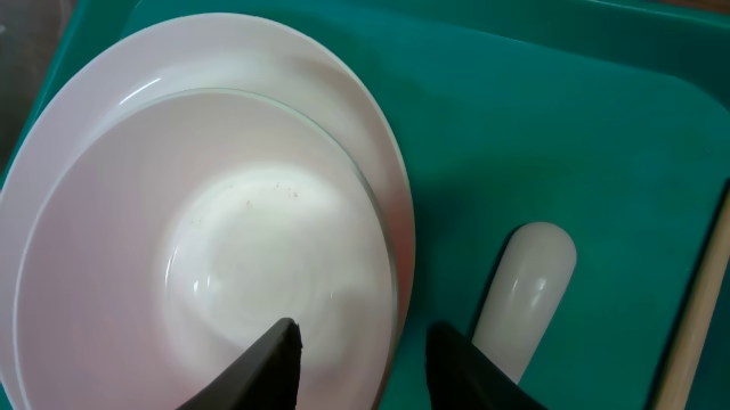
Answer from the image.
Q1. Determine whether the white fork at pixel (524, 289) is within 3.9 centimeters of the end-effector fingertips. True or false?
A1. false

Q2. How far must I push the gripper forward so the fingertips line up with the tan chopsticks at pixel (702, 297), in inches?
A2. Still 0.8 inches.

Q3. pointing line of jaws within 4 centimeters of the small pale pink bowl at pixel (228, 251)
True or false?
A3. false

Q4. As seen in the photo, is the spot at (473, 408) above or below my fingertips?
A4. The spot at (473, 408) appears below the fingertips in the photo.

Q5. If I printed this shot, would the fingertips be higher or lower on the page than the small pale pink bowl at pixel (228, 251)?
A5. In the shot, the fingertips appear lower than the small pale pink bowl at pixel (228, 251).

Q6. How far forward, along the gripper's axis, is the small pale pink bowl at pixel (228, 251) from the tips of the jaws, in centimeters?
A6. About 5.6 centimeters along the axis.

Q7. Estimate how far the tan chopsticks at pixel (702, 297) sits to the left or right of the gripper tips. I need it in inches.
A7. 4.1 inches to the right or so.

